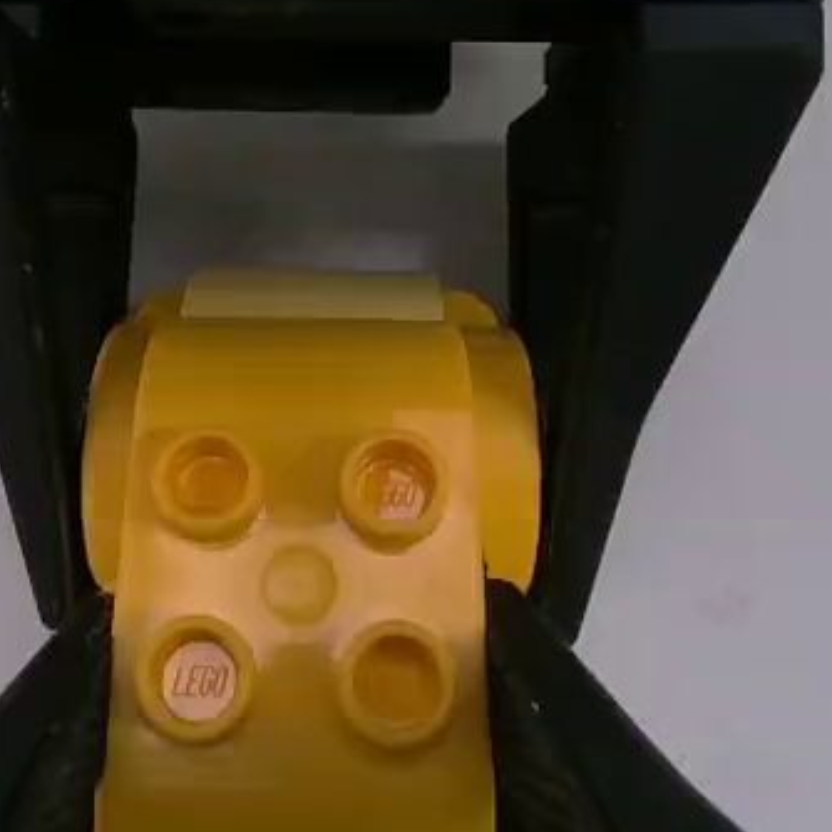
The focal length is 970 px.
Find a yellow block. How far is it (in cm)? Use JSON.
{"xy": [309, 480], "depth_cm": 8.7}
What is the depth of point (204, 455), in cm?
8.8
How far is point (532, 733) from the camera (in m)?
0.07
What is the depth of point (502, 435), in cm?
10.2
